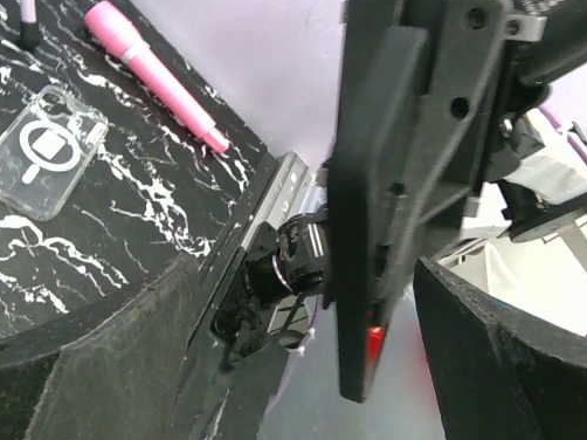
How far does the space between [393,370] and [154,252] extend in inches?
17.85

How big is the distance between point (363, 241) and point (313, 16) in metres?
0.592

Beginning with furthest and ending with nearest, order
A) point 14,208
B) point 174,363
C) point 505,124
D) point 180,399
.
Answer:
1. point 180,399
2. point 14,208
3. point 505,124
4. point 174,363

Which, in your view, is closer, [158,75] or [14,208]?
[14,208]

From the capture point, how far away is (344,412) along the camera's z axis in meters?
0.618

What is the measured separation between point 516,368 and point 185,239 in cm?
49.8

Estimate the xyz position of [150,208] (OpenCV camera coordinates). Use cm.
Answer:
(-16.2, -1.3, 52.7)

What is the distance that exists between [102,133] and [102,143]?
1.1 cm

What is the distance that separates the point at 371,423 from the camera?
651 mm

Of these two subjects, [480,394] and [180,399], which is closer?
[480,394]

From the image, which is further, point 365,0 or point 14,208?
point 14,208

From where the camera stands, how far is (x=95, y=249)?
1.494ft

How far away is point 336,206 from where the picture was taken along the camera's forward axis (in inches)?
4.41

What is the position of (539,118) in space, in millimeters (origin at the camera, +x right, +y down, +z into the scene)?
(202, -83, 363)

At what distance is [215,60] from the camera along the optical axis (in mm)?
710

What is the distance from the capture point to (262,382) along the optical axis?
0.537 metres

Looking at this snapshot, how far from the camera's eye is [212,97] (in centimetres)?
70.8

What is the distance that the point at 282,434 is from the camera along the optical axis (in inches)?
20.68

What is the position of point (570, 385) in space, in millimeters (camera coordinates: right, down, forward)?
(37, 22, 60)

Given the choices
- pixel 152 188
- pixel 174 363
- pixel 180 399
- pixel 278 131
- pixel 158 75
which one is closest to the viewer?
pixel 174 363

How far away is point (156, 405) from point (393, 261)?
80 millimetres

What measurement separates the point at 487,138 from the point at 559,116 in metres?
0.573

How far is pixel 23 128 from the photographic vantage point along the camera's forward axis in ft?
1.476
